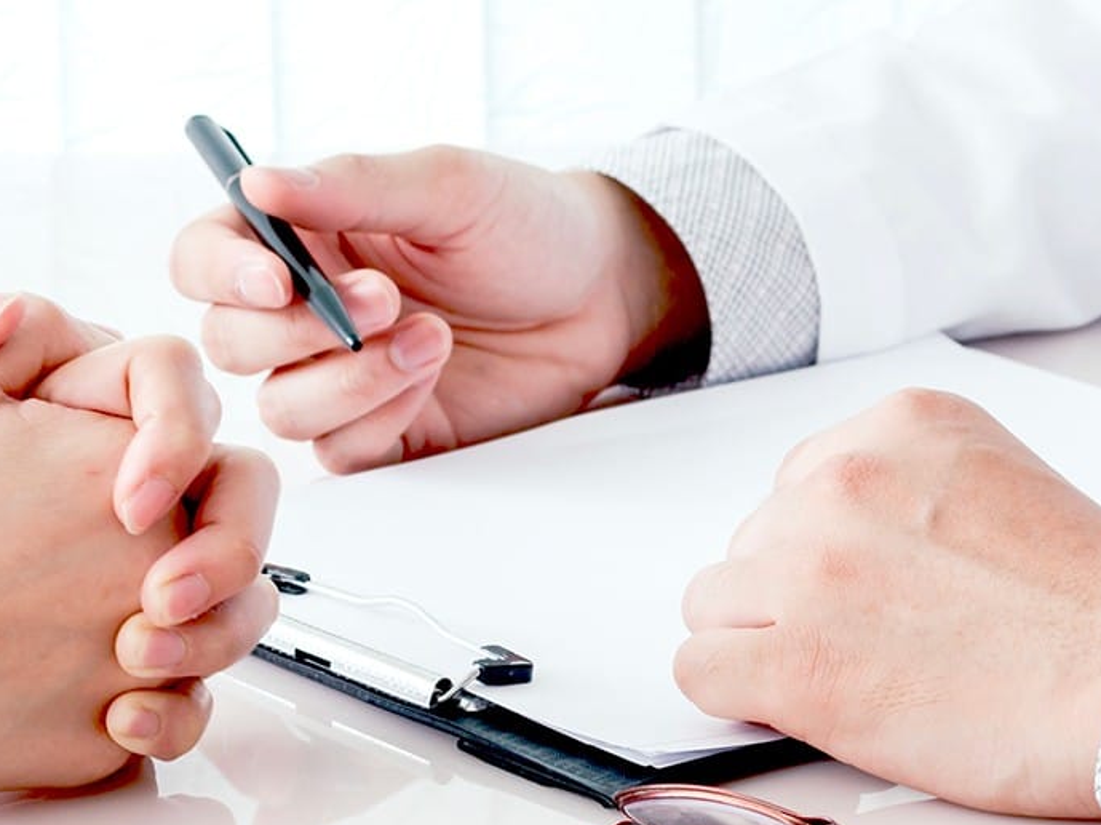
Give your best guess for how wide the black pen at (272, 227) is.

0.5 inches.

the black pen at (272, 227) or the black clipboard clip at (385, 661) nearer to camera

The black clipboard clip.

